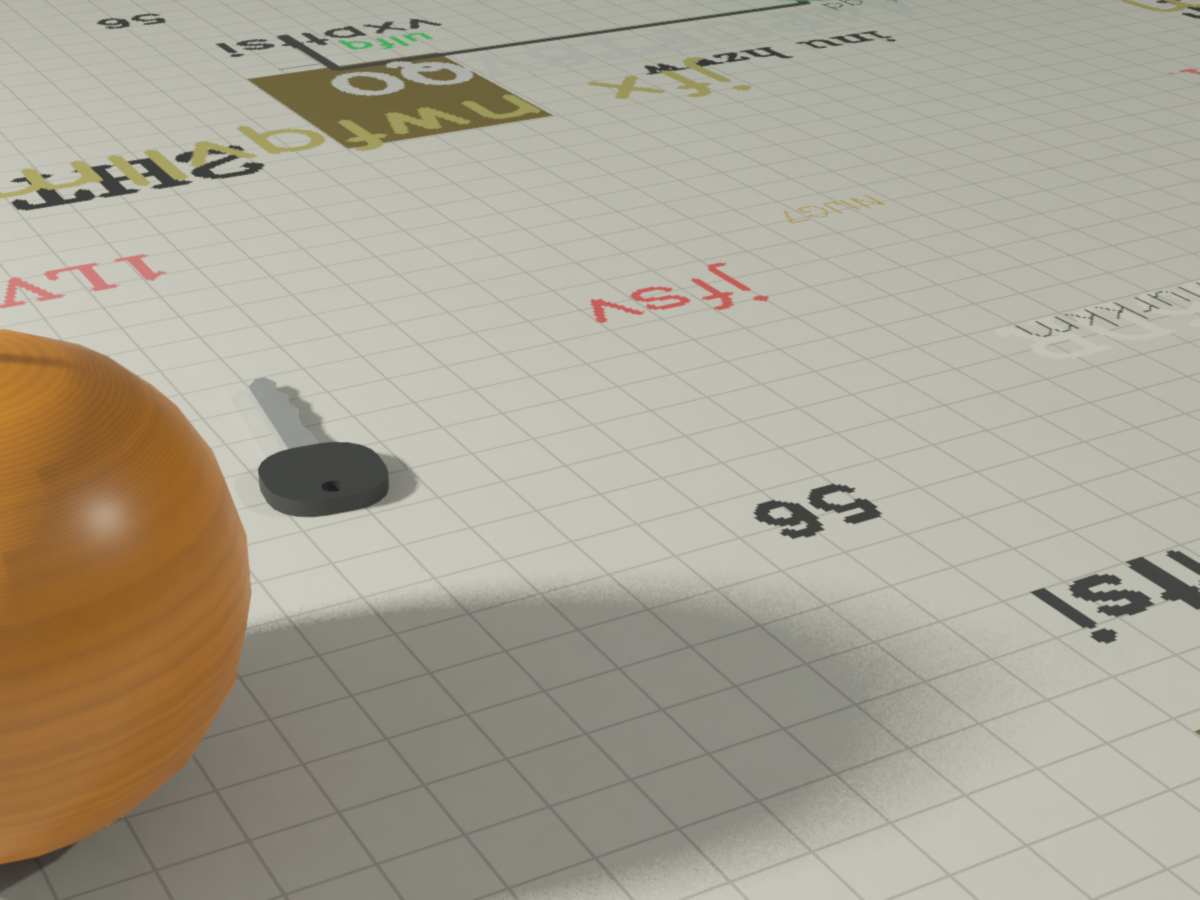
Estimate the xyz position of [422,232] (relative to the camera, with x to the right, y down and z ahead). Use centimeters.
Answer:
(-4.0, -4.9, 44.8)

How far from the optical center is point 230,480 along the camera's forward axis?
33.9cm

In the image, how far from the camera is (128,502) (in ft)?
0.734

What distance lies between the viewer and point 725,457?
0.347 metres

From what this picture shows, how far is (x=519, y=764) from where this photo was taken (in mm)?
265

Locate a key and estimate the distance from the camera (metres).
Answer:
[313, 464], 0.337 metres

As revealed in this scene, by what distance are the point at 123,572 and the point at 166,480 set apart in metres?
0.014

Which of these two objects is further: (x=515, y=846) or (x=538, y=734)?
(x=538, y=734)

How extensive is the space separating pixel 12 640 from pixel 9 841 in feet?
0.092

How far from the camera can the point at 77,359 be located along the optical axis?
23.8cm

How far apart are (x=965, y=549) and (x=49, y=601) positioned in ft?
0.511

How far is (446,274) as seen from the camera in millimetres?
425

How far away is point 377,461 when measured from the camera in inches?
13.32

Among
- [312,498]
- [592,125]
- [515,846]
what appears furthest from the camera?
[592,125]

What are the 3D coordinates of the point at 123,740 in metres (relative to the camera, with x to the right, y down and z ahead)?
(-0.054, 0.033, 0.225)

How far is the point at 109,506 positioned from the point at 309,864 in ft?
0.178

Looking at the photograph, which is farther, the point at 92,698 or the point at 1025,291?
the point at 1025,291

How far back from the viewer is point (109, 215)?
45.7 cm
